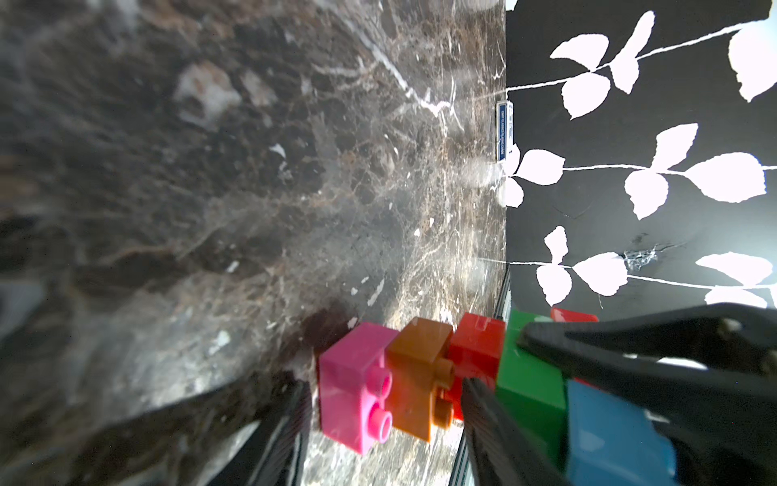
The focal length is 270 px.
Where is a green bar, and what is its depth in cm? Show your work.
Position in the image: (530, 382)
Opposite edges: (496, 390), (564, 390)
Size in pixels = 564 - 496 = 68 px
True size ~ 2.1 cm
Depth = focal length * true size / size in pixels = 270 * 2.1 / 68 = 8.3 cm
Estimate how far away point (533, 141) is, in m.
0.62
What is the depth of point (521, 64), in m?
0.59
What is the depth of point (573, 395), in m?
0.08
